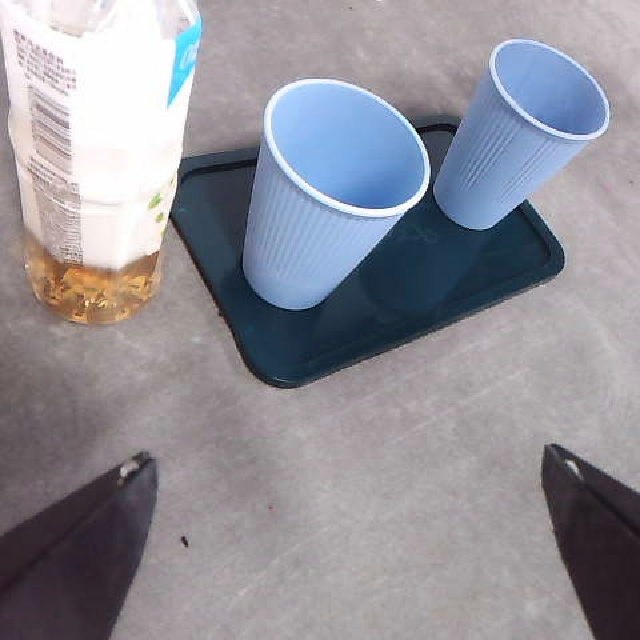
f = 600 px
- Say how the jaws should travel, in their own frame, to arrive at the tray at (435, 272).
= 5.8 cm right / 4.5 cm down / 30.3 cm forward
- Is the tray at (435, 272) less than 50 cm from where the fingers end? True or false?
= true
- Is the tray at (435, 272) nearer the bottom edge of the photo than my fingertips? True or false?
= false
